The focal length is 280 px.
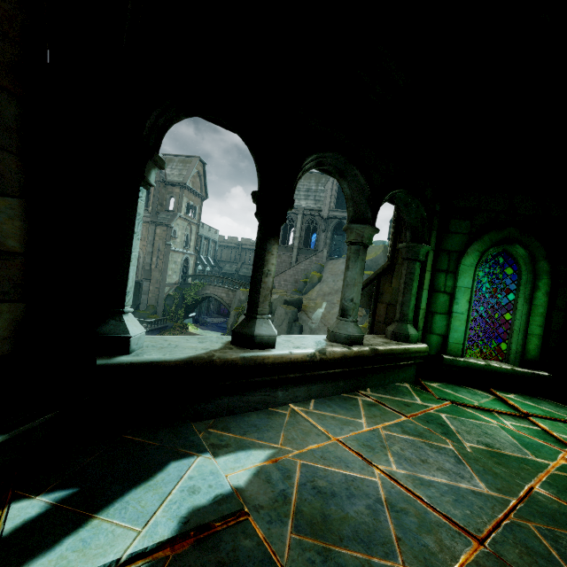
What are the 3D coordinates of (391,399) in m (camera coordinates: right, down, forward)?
(1.36, 1.46, 3.59)

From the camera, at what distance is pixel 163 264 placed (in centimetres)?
3512

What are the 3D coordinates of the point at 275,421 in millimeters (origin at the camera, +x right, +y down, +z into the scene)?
(-80, 1306, 2688)

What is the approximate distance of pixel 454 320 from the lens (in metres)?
4.54

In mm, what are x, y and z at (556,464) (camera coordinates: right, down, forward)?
(2534, 1680, 2629)

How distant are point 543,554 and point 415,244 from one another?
3478mm

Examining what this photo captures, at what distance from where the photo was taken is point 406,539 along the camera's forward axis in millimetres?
1572

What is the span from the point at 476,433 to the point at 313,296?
2700 cm

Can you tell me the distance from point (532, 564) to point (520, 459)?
4.58 feet

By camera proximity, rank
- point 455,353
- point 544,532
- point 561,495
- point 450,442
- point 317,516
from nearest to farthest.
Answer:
point 317,516 < point 544,532 < point 561,495 < point 450,442 < point 455,353

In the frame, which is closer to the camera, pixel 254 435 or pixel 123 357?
pixel 123 357

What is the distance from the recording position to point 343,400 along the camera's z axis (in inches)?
134

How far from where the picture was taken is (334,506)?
1.74 m

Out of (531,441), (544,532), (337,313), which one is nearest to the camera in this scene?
(544,532)

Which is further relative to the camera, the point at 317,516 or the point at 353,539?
the point at 317,516

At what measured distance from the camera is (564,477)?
2.42 m

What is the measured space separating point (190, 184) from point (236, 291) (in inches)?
623

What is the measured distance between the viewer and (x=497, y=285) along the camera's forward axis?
1134 cm

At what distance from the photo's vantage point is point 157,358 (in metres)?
2.13

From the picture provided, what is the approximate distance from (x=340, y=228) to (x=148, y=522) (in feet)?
149

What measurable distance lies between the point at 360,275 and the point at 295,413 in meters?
1.83

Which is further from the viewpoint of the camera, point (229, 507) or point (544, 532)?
point (544, 532)

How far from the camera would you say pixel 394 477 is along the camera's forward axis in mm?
2061
